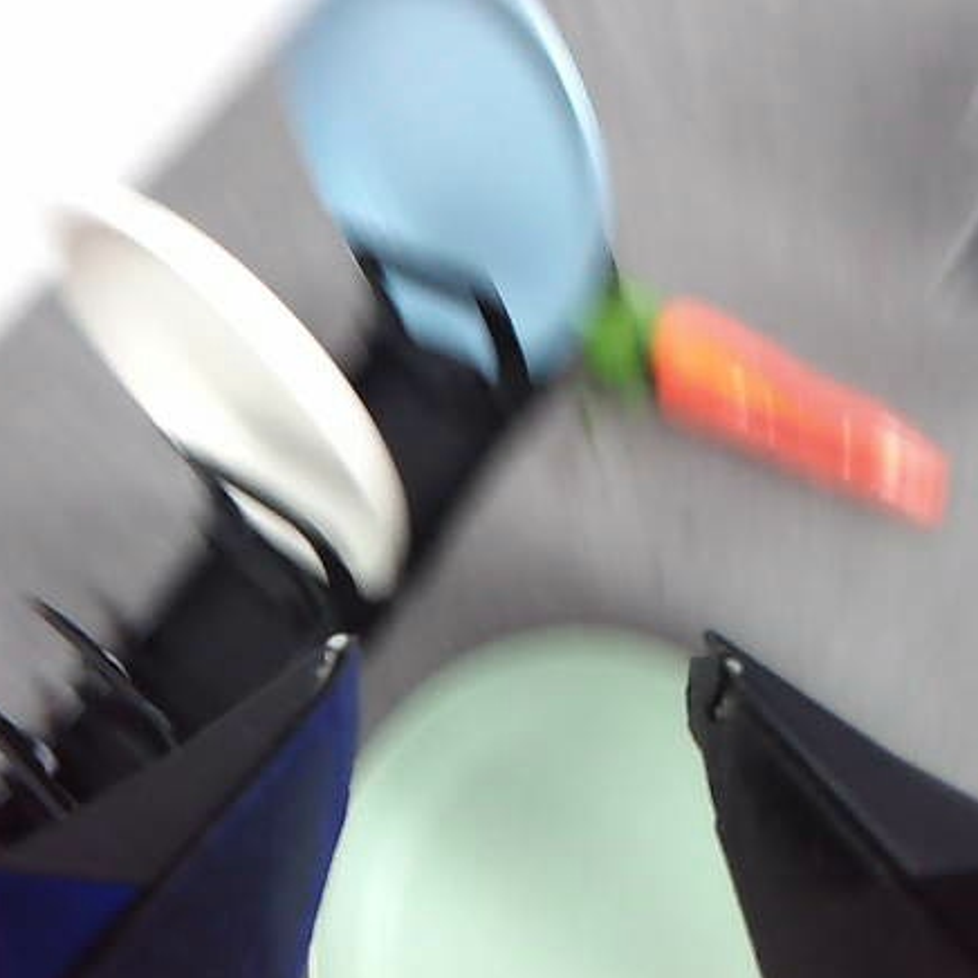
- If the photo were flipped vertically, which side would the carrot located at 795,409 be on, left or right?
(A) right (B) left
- (A) right
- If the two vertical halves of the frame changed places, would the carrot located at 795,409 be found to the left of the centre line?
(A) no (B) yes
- (B) yes
